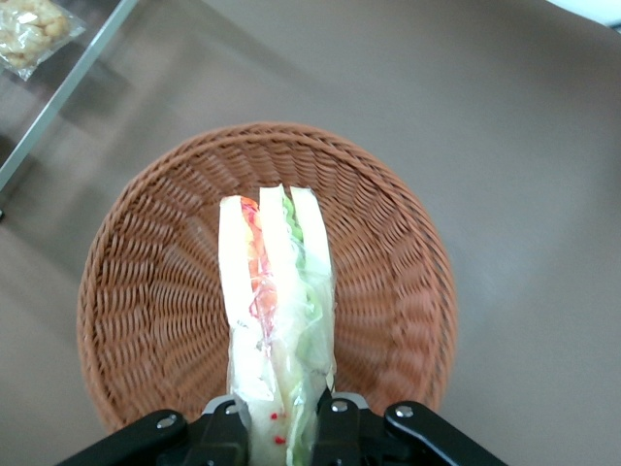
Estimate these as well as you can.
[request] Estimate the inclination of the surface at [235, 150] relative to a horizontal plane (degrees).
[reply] 66
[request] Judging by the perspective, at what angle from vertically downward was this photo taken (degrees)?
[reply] 11
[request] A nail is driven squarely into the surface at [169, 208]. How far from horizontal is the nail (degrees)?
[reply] 29
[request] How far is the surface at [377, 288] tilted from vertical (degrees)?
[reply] 87
